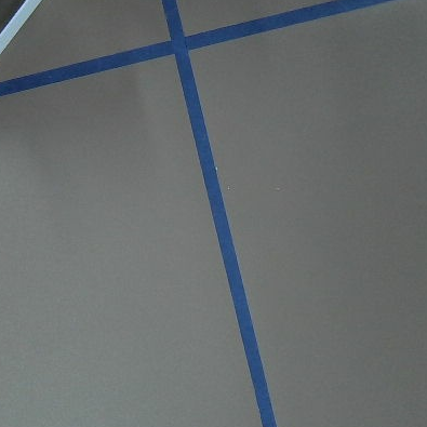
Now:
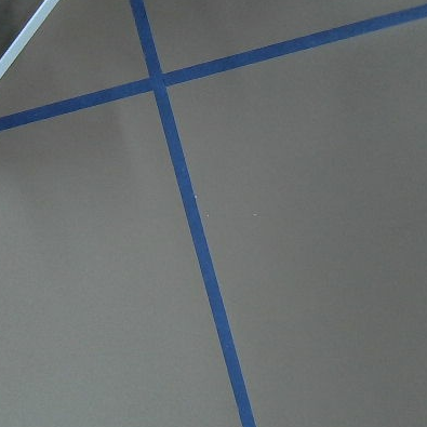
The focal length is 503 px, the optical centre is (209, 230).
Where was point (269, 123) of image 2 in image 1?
[296, 92]
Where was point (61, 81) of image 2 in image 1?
[77, 42]
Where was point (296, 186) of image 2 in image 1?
[323, 160]
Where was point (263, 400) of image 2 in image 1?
[280, 383]
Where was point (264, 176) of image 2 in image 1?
[289, 149]
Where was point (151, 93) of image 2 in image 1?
[172, 57]
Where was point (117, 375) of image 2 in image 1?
[129, 353]
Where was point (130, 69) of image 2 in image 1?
[150, 31]
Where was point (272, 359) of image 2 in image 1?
[292, 340]
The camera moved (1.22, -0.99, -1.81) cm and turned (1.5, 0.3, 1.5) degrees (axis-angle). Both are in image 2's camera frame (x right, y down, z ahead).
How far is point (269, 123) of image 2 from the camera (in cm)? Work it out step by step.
In image 1: (296, 92)
Lens distortion: small
Corrected for the turn = (296, 92) rotated by (-1.5, -0.3, -1.5) degrees = (289, 104)
Shift in x = 289 − 269 = 20 px
Pixels from centre = 289 − 209 = 80 px
Depth = (focal length × move right − pixels from centre × move ahead) / shift = (503 × 1.22 − 80 × (-1.81)) / 20 = (613.66 − (-144.8)) / 20 = 758.46 / 20 = 37.9 cm
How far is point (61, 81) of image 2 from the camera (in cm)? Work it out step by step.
In image 1: (77, 42)
Lens distortion: small
Corrected for the turn = (77, 42) rotated by (-1.5, -0.3, -1.5) degrees = (71, 60)
Shift in y = 60 − 81 = -21 px
Pixels from centre = 60 − 230 = -170 px
Depth = (focal length × move down − pixels from centre × move ahead) / shift = (503 × (-0.99) − (-170) × (-1.81)) / (-21) = (-497.97 − 307.7) / (-21) = -805.67 / (-21) = 38.4 cm
